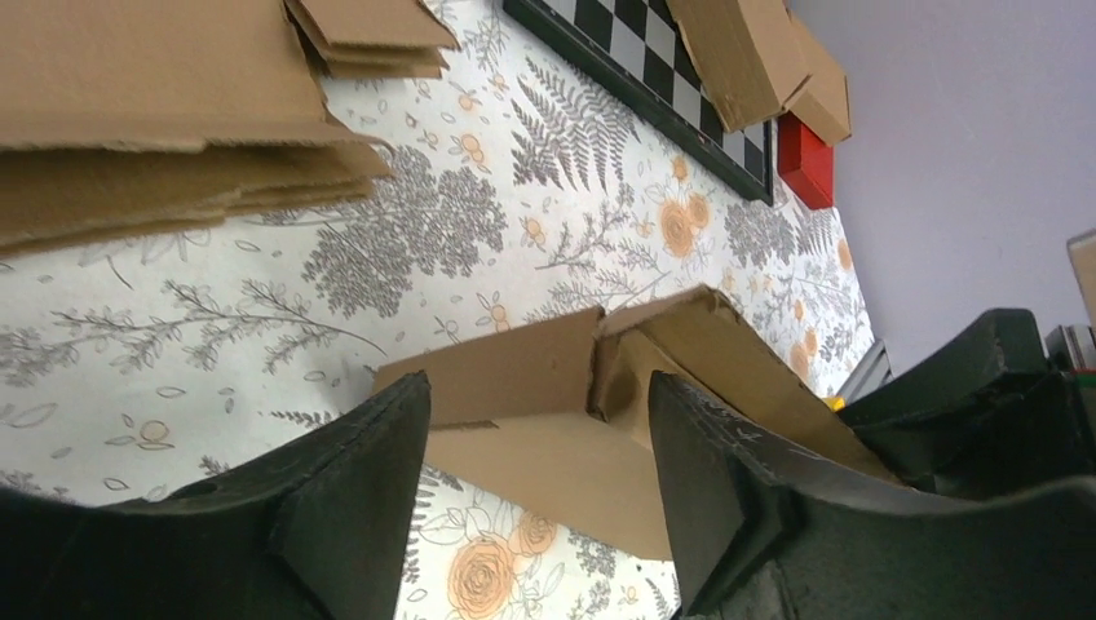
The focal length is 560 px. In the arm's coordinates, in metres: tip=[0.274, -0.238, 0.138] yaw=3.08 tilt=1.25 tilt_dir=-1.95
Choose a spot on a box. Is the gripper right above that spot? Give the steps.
Box: at (538, 397)
Spot straight below the gripper: (480, 394)
Gap right in the picture ≈ 0.006 m
Gap up in the picture ≈ -0.002 m
Picture right, in the arm's axes = (cos(yaw), sin(yaw)) = (cos(3.08), sin(3.08)) = (-0.998, 0.062)
Picture up, in the arm's axes = (-sin(yaw), cos(yaw)) = (-0.062, -0.998)
Move = gap right × picture right + gap up × picture up = 0.006 × (-0.998, 0.062) + (-0.002) × (-0.062, -0.998) = (-0.006, 0.002) m
Target = tip + move = (0.274, -0.238) + (-0.006, 0.002) = (0.268, -0.236) m
Distance to move = √((-0.006)² + 0.002²) = 0.006 m
Lined up (within 0.02 m)? 0.006 < 0.02, so yes
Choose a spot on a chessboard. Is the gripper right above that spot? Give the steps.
Chessboard: at (614, 38)
Spot straight below the gripper: (480, 394)
Gap right in the picture ≈ 0.153 m
Gap up in the picture ≈ 0.264 m
Picture right, in the arm's axes = (cos(yaw), sin(yaw)) = (cos(3.08), sin(3.08)) = (-0.998, 0.062)
Picture up, in the arm's axes = (-sin(yaw), cos(yaw)) = (-0.062, -0.998)
Move = gap right × picture right + gap up × picture up = 0.153 × (-0.998, 0.062) + 0.264 × (-0.062, -0.998) = (-0.169, -0.254) m
Target = tip + move = (0.274, -0.238) + (-0.169, -0.254) = (0.105, -0.492) m
Distance to move = √((-0.169)² + (-0.254)²) = 0.305 m
Lined up (within 0.02 m)? 0.305 ≥ 0.02, so no
